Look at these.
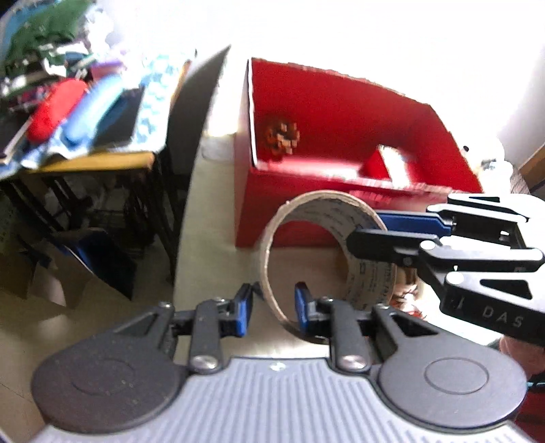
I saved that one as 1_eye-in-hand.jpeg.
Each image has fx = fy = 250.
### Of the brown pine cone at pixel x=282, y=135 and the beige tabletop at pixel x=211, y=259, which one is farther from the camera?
brown pine cone

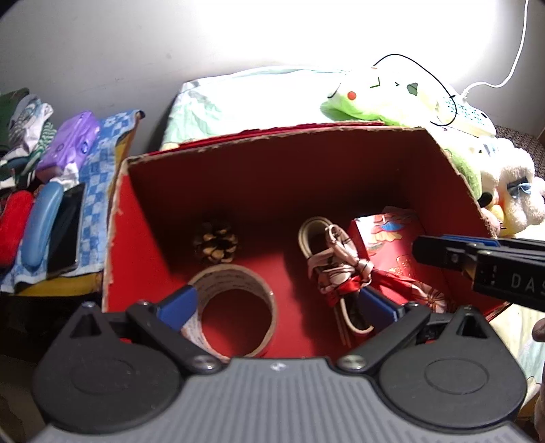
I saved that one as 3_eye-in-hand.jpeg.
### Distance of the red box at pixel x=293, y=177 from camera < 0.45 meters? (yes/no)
yes

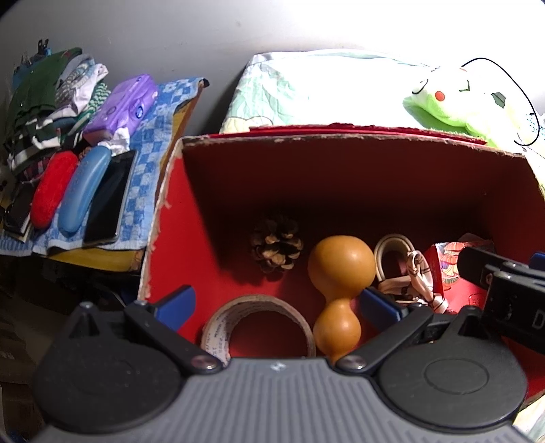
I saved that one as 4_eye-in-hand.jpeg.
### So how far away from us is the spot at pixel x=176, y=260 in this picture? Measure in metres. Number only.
0.159

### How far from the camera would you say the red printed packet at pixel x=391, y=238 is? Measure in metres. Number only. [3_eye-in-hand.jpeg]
0.252

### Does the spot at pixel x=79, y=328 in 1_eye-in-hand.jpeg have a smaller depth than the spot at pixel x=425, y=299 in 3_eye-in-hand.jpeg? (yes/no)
no

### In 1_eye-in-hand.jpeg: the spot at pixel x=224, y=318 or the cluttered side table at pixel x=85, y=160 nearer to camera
spot at pixel x=224, y=318

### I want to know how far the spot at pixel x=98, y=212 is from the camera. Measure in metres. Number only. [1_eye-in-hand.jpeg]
0.899

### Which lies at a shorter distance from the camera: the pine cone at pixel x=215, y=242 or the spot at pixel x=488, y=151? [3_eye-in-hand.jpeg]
pine cone at pixel x=215, y=242

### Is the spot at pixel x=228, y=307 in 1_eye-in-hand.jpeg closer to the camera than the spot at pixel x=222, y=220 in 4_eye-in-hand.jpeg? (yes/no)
yes

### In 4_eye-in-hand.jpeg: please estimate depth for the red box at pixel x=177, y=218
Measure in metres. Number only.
0.161

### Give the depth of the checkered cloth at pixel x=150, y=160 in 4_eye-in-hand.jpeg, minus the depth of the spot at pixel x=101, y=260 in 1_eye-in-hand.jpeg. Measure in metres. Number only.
-0.289

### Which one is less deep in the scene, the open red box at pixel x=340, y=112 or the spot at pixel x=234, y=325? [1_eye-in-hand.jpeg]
spot at pixel x=234, y=325

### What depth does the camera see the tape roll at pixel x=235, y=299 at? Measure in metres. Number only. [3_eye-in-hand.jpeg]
0.257

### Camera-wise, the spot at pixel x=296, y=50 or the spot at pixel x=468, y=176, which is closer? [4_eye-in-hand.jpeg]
spot at pixel x=468, y=176

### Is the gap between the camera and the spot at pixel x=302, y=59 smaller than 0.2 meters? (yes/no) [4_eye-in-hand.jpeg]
no

